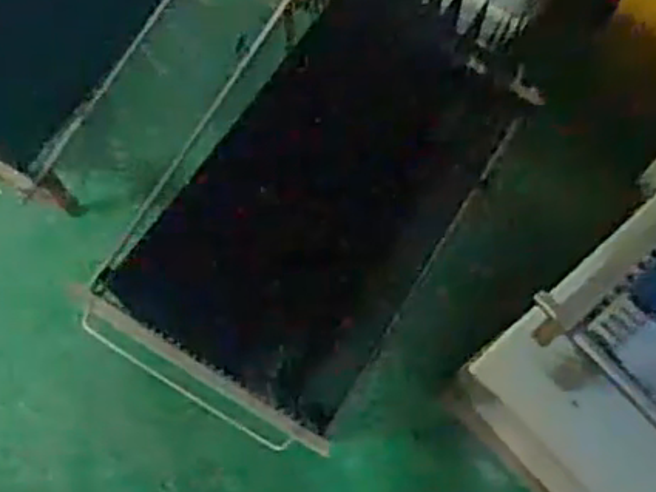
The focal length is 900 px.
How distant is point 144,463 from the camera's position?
143.3 cm

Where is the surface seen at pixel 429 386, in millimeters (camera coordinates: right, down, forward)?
(161, 223, 1418)

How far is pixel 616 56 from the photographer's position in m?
1.477

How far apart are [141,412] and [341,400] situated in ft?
1.128

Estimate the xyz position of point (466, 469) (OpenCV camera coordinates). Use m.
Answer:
(0.220, 0.353, 1.406)

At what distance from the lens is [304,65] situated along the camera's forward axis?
1324mm

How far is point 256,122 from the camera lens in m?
1.340

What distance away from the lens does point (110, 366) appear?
5.068ft

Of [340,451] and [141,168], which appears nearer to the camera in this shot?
[340,451]

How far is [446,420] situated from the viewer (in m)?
1.416

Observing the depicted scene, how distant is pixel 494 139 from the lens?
138.1 cm

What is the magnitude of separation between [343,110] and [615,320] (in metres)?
0.528

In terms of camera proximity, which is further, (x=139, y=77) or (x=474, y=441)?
(x=139, y=77)

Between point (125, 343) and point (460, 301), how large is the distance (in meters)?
0.521

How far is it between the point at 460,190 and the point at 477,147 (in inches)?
2.70

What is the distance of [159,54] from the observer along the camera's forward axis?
5.271ft

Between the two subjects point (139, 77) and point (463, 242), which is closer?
point (463, 242)

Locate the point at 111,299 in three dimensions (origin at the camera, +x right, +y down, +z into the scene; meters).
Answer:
(-0.319, 0.080, 1.319)

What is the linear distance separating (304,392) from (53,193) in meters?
0.525

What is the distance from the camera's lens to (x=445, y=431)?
141.4cm

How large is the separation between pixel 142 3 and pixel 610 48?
0.772 meters
